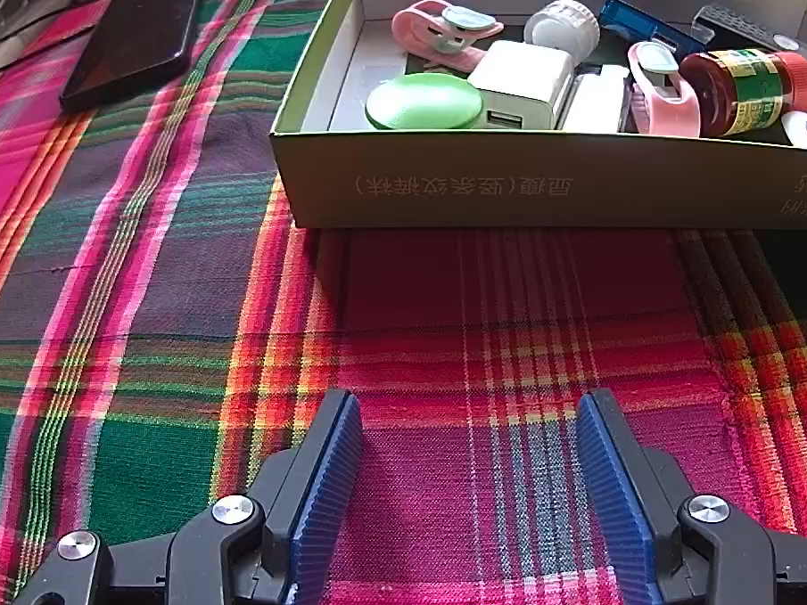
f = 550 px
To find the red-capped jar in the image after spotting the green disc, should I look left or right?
right

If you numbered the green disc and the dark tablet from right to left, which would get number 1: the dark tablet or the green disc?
the green disc

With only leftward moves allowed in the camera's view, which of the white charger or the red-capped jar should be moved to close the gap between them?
the red-capped jar

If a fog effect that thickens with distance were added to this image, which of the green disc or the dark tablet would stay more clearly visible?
the green disc

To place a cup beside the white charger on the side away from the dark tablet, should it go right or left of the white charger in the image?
right

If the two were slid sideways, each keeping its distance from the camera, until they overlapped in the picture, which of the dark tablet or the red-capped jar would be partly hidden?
the dark tablet

